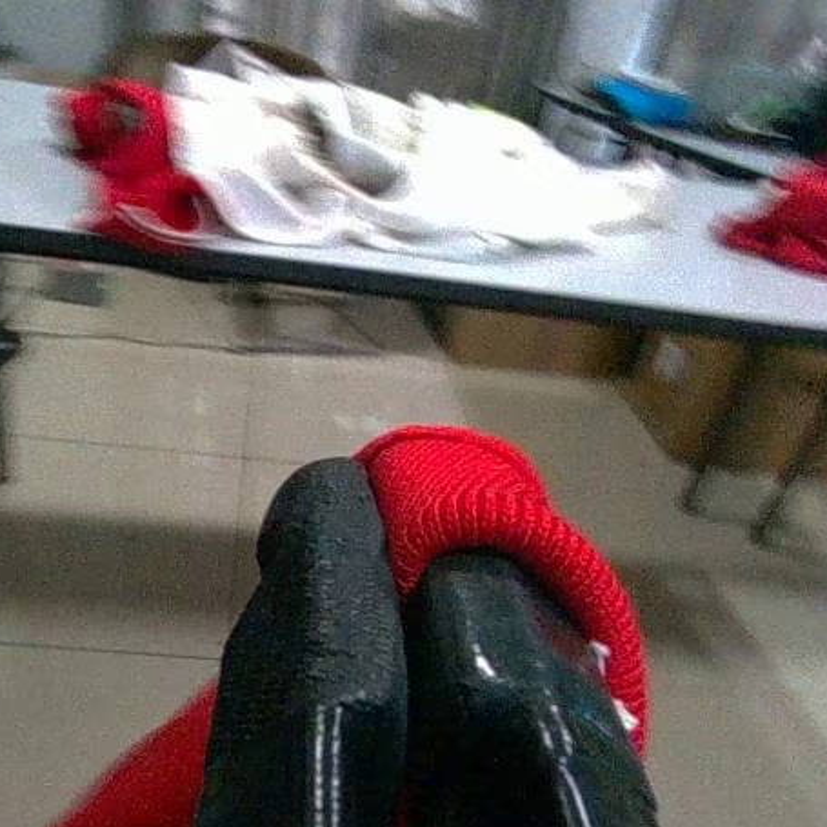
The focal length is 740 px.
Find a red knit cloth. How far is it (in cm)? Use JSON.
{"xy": [455, 489], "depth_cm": 7.2}
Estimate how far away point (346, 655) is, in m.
0.056
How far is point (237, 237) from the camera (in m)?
0.553
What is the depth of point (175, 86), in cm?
62.9
